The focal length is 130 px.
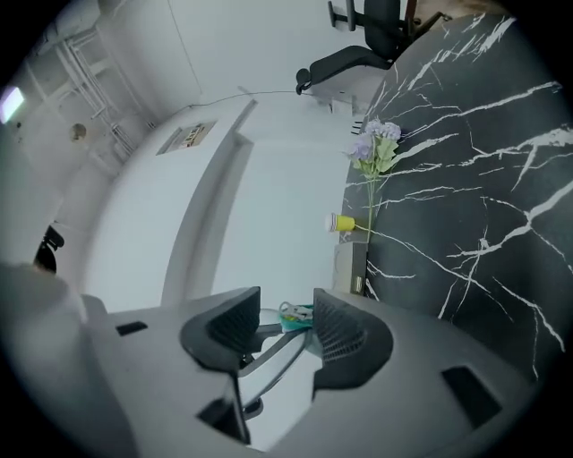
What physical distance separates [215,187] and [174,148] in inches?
27.87

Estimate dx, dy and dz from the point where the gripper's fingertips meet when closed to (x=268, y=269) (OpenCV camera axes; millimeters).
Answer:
(-77, 155, 501)

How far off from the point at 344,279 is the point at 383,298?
149 mm

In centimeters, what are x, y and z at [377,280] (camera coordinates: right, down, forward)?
(22.5, 13.7, 28.4)

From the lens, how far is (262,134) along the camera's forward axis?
91.4cm

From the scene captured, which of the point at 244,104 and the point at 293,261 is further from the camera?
the point at 244,104

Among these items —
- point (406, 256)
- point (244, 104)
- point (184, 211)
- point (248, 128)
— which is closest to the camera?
point (406, 256)

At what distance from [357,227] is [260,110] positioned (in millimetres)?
1346

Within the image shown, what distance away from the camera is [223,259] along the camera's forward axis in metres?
0.64

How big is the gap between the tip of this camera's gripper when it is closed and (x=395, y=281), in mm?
263

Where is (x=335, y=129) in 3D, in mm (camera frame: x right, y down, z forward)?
(373, -730, 868)

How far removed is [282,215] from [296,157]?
1.516 ft

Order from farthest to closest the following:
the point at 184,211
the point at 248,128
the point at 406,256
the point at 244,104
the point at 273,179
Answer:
the point at 244,104 → the point at 248,128 → the point at 273,179 → the point at 184,211 → the point at 406,256

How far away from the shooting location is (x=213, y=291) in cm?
57.7

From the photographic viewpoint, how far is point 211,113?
3.397ft

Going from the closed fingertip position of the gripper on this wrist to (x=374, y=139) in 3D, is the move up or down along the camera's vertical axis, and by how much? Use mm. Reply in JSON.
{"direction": "up", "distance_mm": 243}

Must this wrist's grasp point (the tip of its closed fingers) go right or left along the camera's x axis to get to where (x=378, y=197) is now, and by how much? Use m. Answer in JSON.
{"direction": "right", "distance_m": 0.252}

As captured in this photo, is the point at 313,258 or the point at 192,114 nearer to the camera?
the point at 313,258

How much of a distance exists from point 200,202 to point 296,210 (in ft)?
1.79

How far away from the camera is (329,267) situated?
1.934 feet

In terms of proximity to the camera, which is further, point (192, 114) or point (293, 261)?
point (192, 114)

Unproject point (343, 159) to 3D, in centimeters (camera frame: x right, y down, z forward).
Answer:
(40.8, -46.8, 86.8)

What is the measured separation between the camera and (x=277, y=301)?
54.6cm

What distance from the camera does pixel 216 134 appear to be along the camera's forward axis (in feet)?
2.71

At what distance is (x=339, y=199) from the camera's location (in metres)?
0.74

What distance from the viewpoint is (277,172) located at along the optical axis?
33.17 inches

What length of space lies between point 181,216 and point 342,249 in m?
0.72
